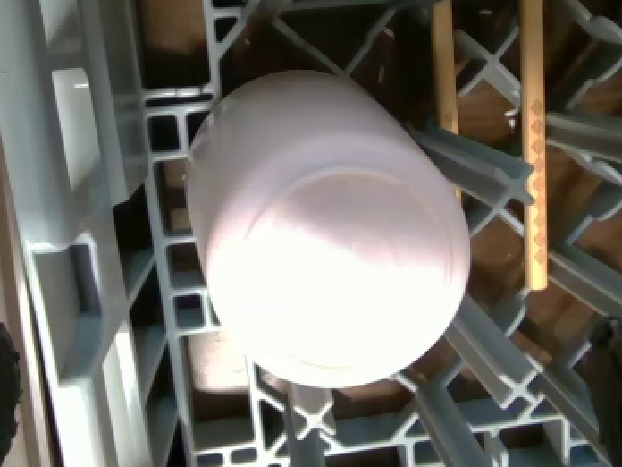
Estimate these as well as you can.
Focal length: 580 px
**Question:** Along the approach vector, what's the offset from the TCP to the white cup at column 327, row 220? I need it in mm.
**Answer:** 30

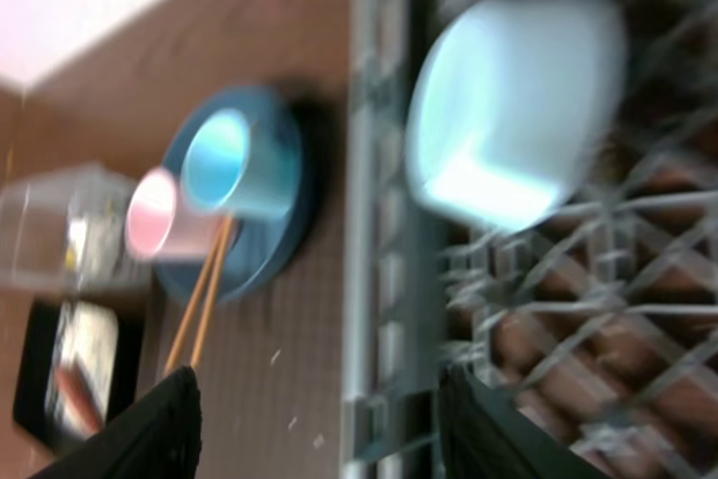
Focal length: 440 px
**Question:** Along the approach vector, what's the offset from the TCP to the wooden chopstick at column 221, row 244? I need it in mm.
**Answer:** 280

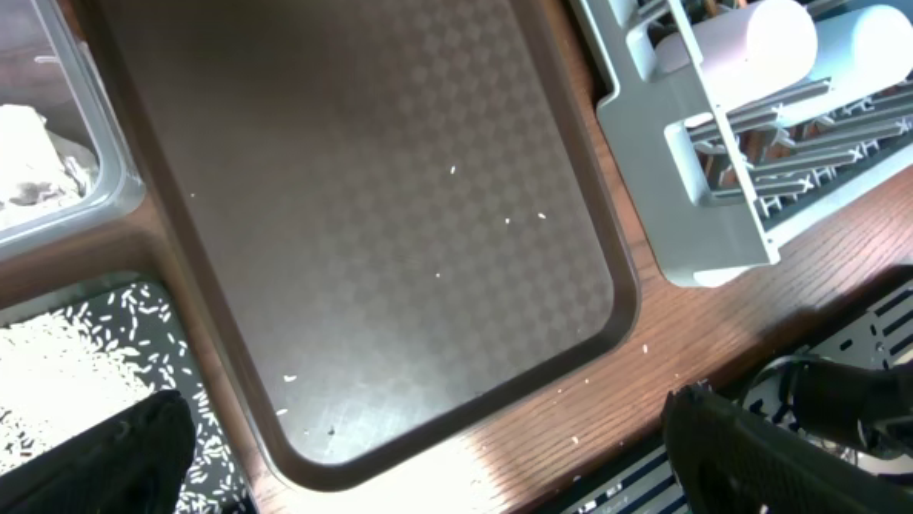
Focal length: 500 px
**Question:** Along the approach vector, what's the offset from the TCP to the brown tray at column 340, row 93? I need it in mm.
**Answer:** 285

